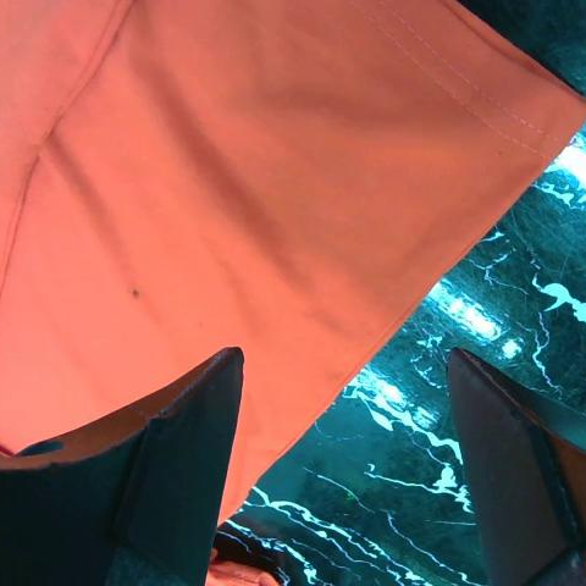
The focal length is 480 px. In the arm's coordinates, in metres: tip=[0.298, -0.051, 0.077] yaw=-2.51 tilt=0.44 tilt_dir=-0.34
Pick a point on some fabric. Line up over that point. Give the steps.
Fabric: at (193, 177)
Spot straight below the gripper: (383, 271)
Offset right in the picture ≈ -0.083 m
Offset up in the picture ≈ 0.036 m
Picture right, in the arm's axes = (cos(yaw), sin(yaw)) = (cos(-2.51), sin(-2.51)) = (-0.807, -0.590)
Picture up, in the arm's axes = (-sin(yaw), cos(yaw)) = (0.590, -0.807)
Move = offset right × picture right + offset up × picture up = -0.083 × (-0.807, -0.590) + 0.036 × (0.590, -0.807) = (0.088, 0.020) m
New position = tip + move = (0.298, -0.051) + (0.088, 0.020) = (0.386, -0.031) m
Length of the move = √(0.088² + 0.020²) = 0.090 m
Lined up before the move (within 0.02 m)? 0.090 ≥ 0.02, so no
